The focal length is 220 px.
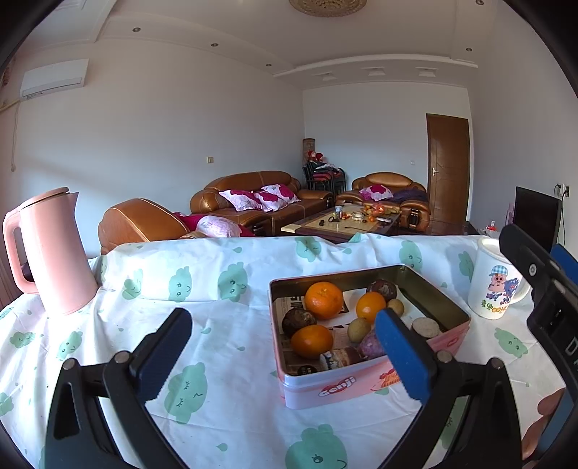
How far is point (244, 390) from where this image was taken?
166mm

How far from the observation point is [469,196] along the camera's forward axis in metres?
2.96

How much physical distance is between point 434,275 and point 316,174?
3965mm

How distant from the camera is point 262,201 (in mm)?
2636

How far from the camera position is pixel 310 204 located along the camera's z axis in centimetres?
308.9

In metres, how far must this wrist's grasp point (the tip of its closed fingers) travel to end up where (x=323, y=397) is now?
0.09

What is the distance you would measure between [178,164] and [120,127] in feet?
2.92

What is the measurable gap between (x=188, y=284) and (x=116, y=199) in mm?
2207

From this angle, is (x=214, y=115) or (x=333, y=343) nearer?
(x=333, y=343)

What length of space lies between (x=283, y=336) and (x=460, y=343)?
0.662 ft

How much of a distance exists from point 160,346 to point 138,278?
0.33 meters

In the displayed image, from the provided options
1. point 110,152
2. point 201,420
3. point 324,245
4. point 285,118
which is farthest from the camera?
point 285,118

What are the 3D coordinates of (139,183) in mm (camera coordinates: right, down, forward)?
(-1547, -691, 1959)

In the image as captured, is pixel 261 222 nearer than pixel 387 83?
Yes

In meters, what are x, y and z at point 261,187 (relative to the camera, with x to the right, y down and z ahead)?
(-0.301, -0.854, 3.112)

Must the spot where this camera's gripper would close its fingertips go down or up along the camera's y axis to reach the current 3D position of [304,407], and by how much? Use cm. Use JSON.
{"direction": "down", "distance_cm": 9.9}

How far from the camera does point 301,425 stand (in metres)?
0.13

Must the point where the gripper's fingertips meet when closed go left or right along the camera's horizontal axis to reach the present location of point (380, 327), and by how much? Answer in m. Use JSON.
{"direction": "right", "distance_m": 0.049}

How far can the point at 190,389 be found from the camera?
0.16 metres

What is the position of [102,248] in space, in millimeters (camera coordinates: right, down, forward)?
(-1631, 17, 1516)

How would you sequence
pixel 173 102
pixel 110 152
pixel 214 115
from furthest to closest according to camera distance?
pixel 214 115
pixel 173 102
pixel 110 152

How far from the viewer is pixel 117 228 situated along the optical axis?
1132 mm

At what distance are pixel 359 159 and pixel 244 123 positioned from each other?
230.9 cm

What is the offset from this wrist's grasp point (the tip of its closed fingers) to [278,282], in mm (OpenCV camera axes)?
(-5, 10, 141)

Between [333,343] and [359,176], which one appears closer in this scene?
[333,343]

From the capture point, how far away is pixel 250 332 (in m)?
0.25

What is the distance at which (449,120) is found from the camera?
2.71 m
